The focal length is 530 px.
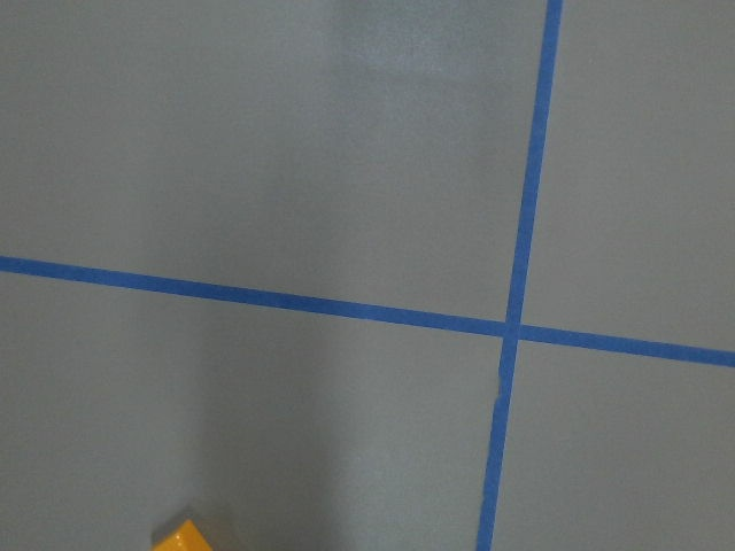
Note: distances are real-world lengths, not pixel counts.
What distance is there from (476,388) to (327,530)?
13.4 centimetres

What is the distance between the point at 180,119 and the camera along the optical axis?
0.35 metres

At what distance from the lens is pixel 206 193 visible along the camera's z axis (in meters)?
0.35

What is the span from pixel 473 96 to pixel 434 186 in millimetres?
65

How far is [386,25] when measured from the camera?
0.35 meters

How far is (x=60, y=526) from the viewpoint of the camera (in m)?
0.34

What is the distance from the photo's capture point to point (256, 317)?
348mm

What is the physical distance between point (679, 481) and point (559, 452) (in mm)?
81

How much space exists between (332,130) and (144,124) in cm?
12.4

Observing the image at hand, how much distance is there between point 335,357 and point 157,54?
0.23 m

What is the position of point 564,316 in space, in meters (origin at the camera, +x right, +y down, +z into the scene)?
(0.128, 0.028, 0.348)

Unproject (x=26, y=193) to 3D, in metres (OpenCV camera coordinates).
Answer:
(-0.225, -0.053, 0.348)

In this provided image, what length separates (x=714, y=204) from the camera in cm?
34.9

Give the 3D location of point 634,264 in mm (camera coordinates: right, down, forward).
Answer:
(174, -6, 349)

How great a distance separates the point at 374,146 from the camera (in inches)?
13.75

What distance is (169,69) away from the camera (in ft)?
1.15

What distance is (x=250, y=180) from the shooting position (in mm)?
349

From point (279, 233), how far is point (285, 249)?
11mm
